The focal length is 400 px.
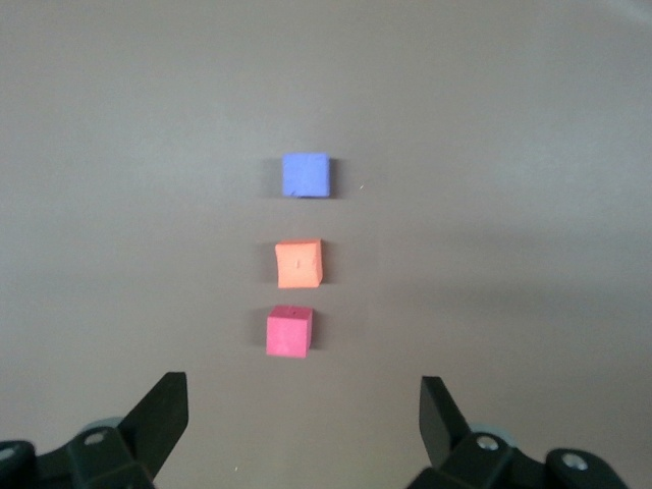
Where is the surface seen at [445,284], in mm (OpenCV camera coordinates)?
(181, 56, 614)

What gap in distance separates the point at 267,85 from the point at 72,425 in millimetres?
680

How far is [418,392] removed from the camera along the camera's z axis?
0.642m

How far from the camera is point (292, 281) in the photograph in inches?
22.86

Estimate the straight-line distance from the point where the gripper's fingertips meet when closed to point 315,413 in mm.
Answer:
542

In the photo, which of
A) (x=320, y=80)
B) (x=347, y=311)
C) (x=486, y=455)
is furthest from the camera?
(x=347, y=311)

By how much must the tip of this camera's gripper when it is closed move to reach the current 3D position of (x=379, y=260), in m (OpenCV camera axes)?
(0.089, -0.044, 0.452)

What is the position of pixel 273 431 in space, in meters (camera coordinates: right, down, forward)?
(-0.095, 0.313, 0.673)

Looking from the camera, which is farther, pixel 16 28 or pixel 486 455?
pixel 16 28

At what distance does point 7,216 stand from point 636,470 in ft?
3.631

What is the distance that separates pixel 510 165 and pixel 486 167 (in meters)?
0.035

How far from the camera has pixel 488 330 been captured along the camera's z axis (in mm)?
619

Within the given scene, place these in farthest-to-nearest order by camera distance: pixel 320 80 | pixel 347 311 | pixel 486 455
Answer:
pixel 347 311 > pixel 320 80 > pixel 486 455

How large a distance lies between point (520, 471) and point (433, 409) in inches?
1.34

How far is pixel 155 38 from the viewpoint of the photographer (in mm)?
592

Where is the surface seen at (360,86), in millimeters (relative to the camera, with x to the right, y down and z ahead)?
(46, -240, 580)

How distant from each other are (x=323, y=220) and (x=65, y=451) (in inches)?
20.64

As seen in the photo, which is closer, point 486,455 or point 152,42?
point 486,455

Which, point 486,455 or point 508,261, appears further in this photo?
point 508,261

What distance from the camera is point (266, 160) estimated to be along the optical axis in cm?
60.7

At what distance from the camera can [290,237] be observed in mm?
623

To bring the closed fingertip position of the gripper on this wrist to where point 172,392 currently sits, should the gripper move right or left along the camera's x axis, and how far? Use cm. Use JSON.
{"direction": "left", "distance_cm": 4.4}

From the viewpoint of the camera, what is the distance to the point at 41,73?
612 mm

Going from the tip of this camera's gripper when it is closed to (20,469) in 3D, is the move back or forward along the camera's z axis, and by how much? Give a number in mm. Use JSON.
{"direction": "back", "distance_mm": 70}

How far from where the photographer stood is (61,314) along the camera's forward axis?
0.670 meters

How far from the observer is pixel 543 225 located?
58.9 cm

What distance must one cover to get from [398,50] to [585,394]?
60.5 cm
